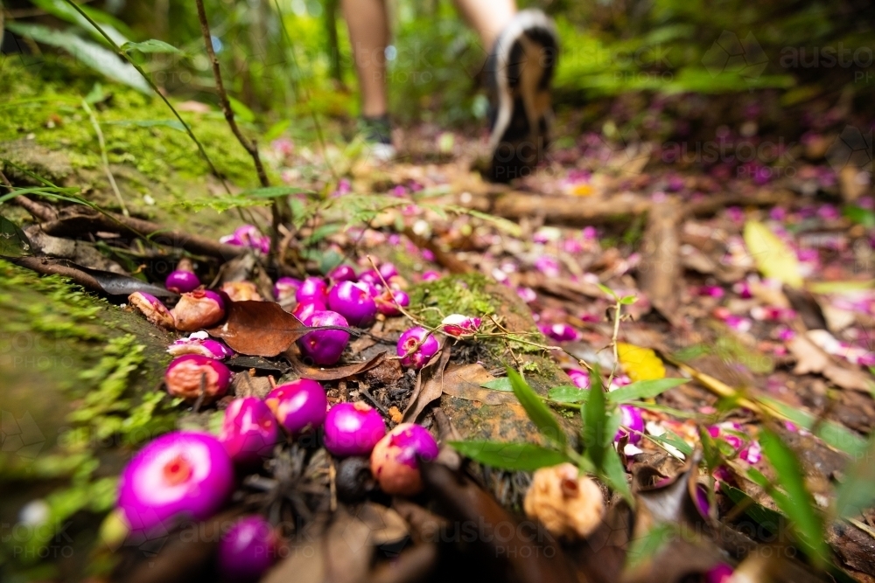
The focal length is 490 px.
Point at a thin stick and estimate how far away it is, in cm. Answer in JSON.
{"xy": [105, 157], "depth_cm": 36.4}
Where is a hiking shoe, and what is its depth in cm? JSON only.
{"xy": [521, 94], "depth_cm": 68.5}
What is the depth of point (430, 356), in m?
0.281
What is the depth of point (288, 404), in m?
0.218
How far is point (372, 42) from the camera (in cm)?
71.1
